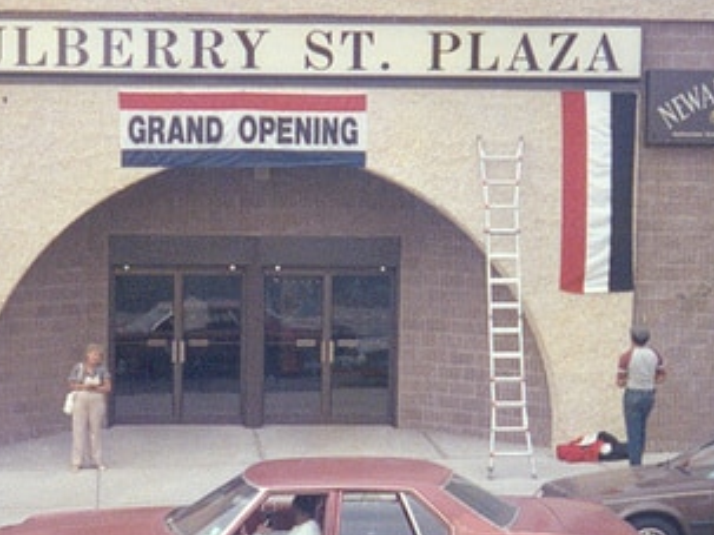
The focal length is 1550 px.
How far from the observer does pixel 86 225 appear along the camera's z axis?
20.0 metres

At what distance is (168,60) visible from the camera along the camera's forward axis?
17447 mm

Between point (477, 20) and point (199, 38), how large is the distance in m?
3.14

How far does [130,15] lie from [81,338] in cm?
469

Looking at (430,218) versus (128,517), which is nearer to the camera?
(128,517)

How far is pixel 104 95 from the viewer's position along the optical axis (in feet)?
57.0

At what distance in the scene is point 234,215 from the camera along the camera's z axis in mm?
20196

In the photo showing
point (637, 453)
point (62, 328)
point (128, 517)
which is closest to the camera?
point (128, 517)

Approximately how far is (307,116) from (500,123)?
2212 mm

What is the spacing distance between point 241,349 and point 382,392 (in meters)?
1.97

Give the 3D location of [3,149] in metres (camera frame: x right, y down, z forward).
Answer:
(-3.94, -1.32, 17.18)

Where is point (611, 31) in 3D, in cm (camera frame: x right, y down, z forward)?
(286, -265, 1805)

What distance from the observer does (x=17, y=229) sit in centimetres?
1724

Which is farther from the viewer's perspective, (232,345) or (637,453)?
(232,345)

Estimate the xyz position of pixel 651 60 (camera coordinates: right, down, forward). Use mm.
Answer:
(3337, -2348, 18209)

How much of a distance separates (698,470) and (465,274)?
22.8ft

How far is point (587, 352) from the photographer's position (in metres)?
18.2

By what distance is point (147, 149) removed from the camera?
17424 millimetres

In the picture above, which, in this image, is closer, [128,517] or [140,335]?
[128,517]

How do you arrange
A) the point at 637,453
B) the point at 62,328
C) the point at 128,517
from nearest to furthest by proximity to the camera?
the point at 128,517
the point at 637,453
the point at 62,328

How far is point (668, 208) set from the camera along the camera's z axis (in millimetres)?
18290

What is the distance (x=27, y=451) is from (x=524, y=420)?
19.9 ft

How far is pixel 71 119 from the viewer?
56.9ft
